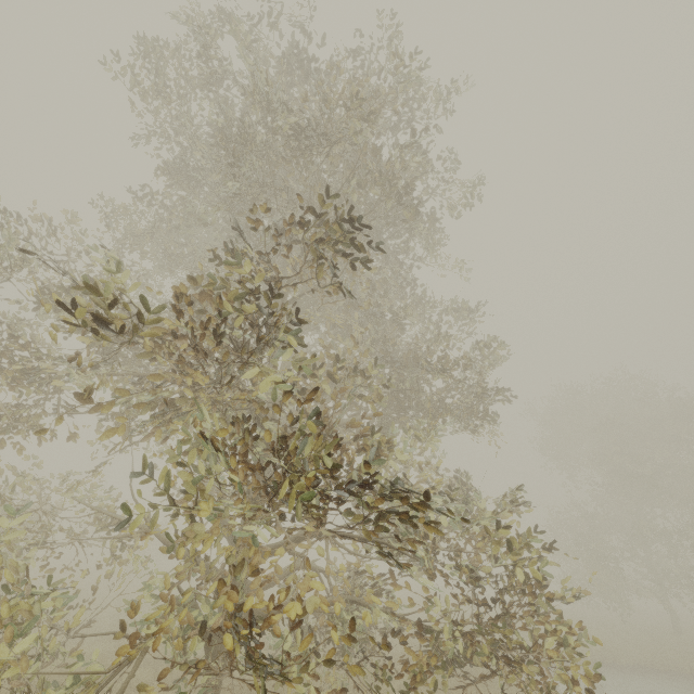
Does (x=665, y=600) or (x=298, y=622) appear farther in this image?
(x=665, y=600)

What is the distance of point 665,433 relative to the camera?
23297 millimetres

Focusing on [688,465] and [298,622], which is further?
[688,465]

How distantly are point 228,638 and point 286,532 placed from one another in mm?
804

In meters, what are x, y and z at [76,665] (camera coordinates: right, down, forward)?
(-2.69, 3.17, 3.45)

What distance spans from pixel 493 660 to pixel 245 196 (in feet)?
29.7

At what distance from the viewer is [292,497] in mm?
2316

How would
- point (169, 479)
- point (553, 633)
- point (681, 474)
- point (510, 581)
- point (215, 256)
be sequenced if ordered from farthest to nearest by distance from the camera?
point (681, 474), point (510, 581), point (553, 633), point (215, 256), point (169, 479)

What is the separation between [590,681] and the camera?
14.4 ft

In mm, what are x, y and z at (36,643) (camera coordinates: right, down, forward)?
(-3319, 3168, 3707)

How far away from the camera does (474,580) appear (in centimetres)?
458

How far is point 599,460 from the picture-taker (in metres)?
23.5

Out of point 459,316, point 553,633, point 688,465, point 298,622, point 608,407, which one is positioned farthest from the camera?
point 608,407

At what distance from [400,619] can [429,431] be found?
2615 millimetres

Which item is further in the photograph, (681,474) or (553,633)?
(681,474)

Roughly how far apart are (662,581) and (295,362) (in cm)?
3141

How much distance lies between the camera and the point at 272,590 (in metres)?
25.6

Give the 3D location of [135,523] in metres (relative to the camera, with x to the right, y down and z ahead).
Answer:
(-1.56, 1.30, 2.56)

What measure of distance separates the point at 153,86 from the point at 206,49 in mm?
1536

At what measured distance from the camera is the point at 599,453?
2509cm

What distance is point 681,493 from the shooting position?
22.7m

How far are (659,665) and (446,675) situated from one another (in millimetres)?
20641

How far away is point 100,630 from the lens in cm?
1227
